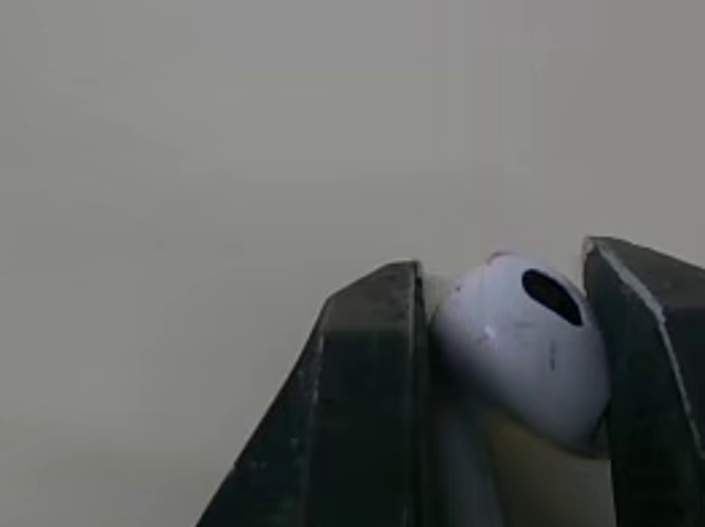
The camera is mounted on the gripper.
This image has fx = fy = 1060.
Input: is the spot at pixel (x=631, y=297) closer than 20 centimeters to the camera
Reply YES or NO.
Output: YES
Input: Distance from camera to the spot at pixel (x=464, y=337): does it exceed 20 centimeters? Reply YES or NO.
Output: NO
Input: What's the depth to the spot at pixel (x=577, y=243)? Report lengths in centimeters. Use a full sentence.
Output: The spot at pixel (x=577, y=243) has a depth from the camera of 10.6 centimeters.
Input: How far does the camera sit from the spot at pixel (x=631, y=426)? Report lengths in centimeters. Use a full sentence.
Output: The camera sees the spot at pixel (x=631, y=426) at a depth of 8.1 centimeters.
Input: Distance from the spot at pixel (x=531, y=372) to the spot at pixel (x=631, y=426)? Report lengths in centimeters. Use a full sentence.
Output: The straight-line distance between the spot at pixel (x=631, y=426) and the spot at pixel (x=531, y=372) is 0.9 centimeters.
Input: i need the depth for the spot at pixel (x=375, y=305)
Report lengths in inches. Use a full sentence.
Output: In this image, the depth of the spot at pixel (x=375, y=305) is roughly 3.2 inches.
